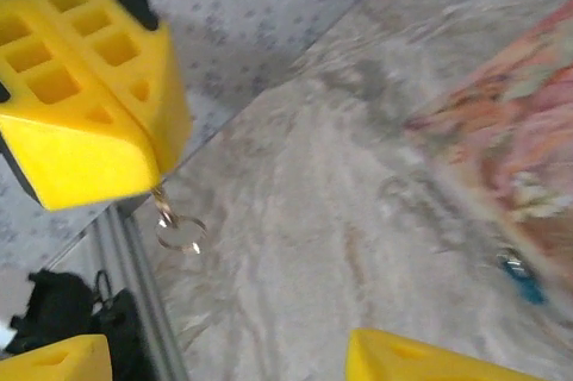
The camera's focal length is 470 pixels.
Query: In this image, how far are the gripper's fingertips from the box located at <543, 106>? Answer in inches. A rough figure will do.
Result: 12 inches
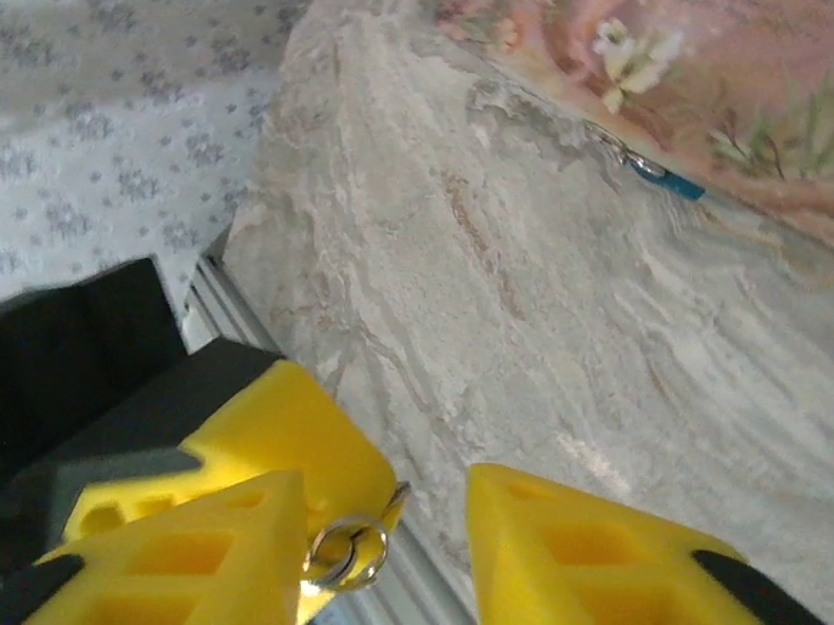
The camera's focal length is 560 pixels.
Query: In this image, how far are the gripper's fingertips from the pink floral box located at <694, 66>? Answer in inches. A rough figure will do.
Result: 7 inches
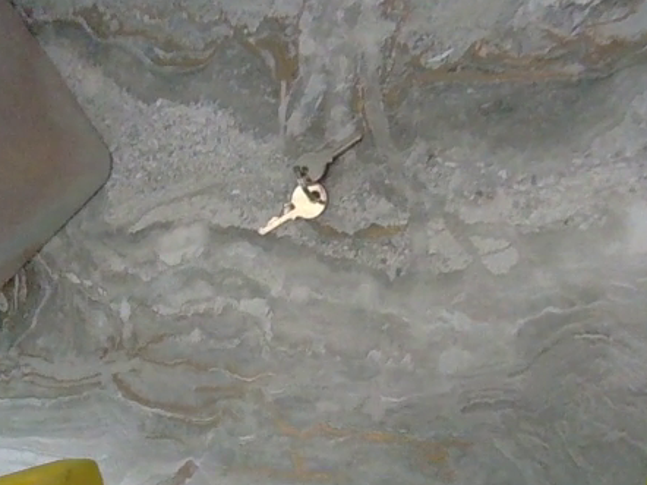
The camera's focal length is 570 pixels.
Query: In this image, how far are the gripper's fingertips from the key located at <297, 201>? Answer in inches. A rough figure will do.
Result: 6 inches
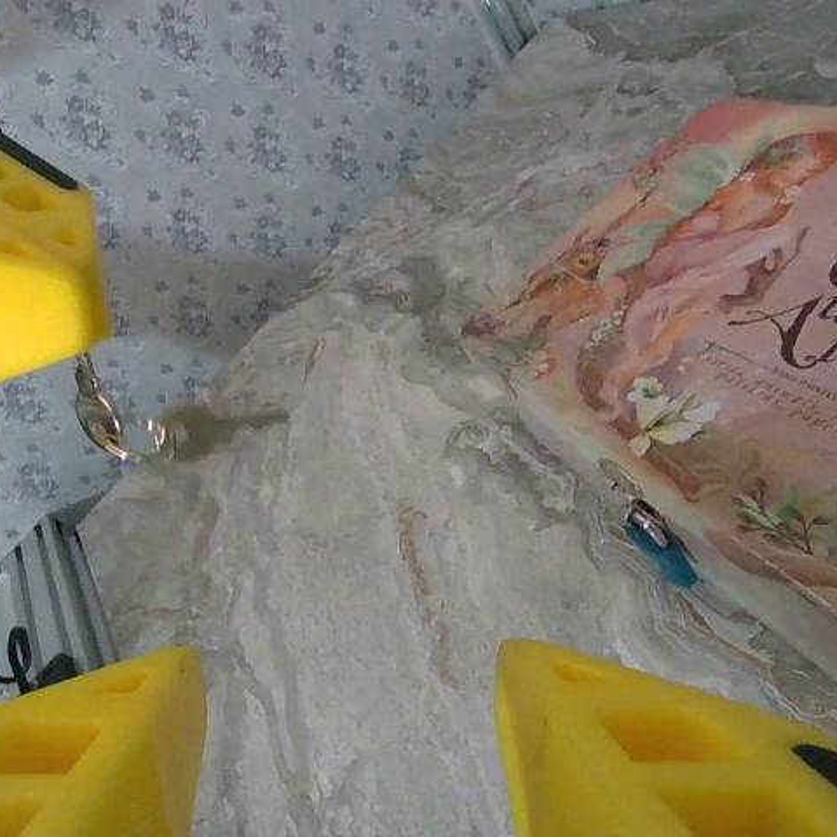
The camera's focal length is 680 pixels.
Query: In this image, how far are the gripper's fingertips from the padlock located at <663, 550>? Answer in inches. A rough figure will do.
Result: 9 inches
